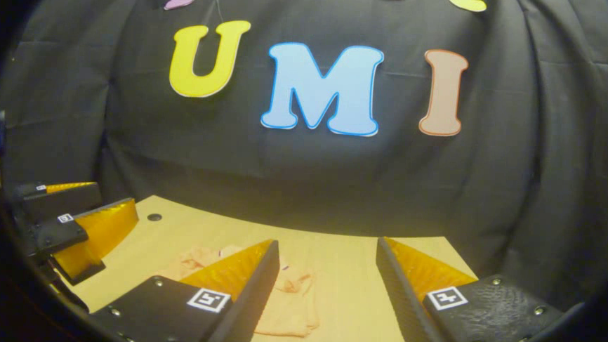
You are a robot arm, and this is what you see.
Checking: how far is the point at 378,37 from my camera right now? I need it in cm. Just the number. 52.3
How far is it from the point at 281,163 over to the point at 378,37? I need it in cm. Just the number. 52.3
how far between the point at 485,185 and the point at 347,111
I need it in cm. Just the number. 53.1
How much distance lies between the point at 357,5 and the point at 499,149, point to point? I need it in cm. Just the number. 69.9
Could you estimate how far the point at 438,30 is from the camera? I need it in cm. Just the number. 47.3
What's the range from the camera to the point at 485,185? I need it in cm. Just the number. 54.8
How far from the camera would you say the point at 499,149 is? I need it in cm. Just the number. 51.0
